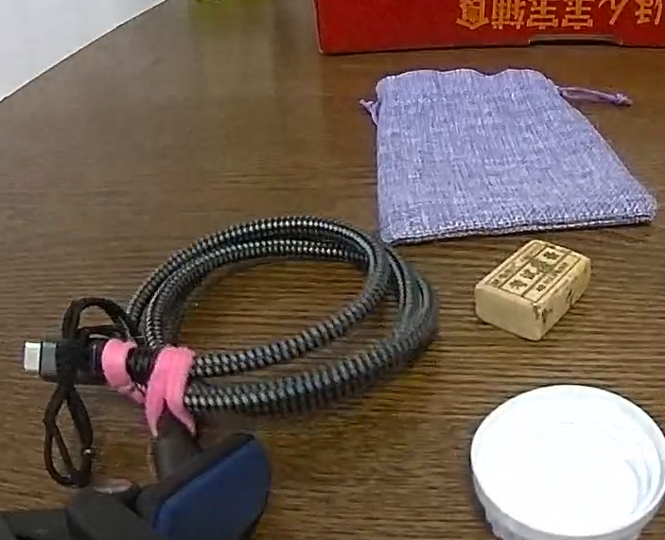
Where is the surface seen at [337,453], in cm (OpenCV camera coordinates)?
(0.0, 4.3, 16.4)

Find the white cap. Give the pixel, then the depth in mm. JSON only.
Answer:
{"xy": [570, 487], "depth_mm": 127}

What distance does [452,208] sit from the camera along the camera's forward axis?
9.50 inches

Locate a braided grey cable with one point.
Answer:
(282, 320)

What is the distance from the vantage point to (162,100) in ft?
1.31

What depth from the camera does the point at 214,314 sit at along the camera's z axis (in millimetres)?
216

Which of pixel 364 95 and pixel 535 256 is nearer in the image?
pixel 535 256

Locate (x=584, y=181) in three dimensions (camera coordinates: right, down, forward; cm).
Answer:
(9.2, -3.3, 24.8)

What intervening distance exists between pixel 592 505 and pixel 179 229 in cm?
18.9

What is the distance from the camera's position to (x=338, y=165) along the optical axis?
0.965 ft

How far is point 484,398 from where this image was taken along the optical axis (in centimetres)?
17.2

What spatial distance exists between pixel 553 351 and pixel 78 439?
130 mm

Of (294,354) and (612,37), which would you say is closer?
(294,354)

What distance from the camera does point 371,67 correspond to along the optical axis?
39.9cm

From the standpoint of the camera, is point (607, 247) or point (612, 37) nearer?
point (607, 247)

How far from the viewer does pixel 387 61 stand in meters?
0.41

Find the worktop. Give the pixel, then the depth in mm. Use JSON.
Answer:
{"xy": [26, 173], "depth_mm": 340}

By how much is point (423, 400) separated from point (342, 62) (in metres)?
0.29

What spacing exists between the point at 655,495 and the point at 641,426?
0.02m

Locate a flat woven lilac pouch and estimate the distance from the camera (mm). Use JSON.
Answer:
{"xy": [499, 159], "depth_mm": 274}

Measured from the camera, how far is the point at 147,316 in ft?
0.63

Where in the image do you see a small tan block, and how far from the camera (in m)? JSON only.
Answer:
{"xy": [533, 288], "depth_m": 0.187}
